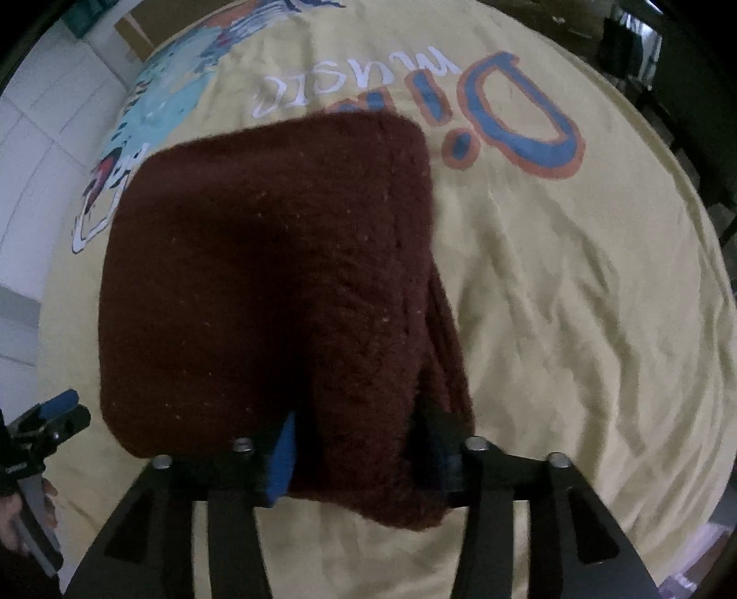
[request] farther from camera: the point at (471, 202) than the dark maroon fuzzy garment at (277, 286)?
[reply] Yes
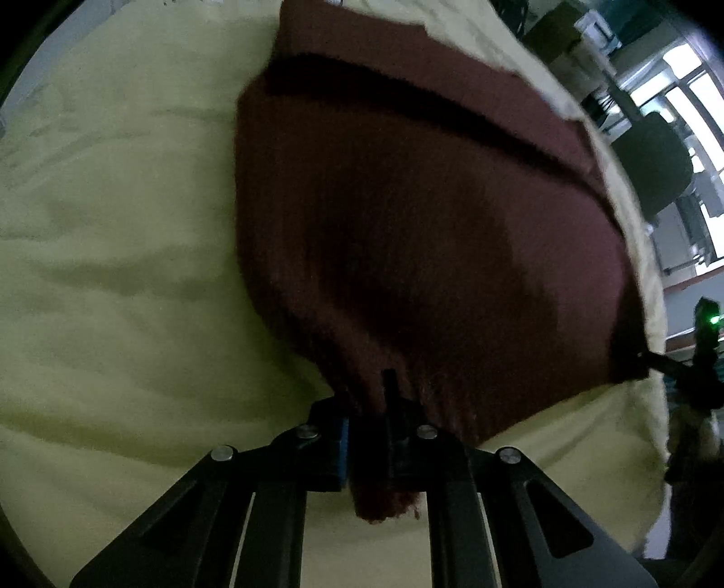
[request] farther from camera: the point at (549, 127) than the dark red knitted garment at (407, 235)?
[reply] Yes
